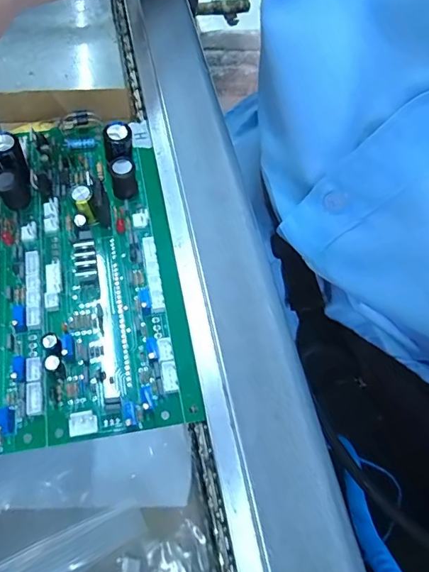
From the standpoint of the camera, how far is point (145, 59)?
0.283 meters

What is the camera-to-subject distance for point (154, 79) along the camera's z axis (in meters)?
0.275

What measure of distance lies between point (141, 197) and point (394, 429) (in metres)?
0.262

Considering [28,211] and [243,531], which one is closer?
[243,531]

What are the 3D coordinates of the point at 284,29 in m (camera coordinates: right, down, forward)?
(0.037, -0.137, 0.222)

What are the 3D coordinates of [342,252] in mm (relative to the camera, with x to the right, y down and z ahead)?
(65, -20, 239)

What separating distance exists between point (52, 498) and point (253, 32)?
2.325 feet

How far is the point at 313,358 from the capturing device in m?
0.340

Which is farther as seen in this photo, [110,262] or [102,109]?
[102,109]

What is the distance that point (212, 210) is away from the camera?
23.3 cm

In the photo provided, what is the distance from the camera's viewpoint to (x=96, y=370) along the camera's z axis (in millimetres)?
204

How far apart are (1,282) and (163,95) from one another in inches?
6.10

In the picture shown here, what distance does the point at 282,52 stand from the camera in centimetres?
22.8

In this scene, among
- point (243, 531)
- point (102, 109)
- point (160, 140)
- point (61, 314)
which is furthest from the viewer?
point (102, 109)

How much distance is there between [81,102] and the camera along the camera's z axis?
36.5 centimetres

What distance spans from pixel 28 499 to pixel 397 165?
26.6cm

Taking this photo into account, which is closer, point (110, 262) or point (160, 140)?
point (110, 262)

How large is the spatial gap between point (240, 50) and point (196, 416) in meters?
0.687

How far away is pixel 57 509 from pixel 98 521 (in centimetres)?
2.5

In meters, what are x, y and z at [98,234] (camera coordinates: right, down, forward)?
(-0.064, -0.029, 0.230)

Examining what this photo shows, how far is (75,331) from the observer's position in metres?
0.209

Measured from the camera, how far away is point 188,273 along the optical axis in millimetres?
224

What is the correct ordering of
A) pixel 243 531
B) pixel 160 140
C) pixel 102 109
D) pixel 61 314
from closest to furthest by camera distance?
pixel 243 531 → pixel 61 314 → pixel 160 140 → pixel 102 109
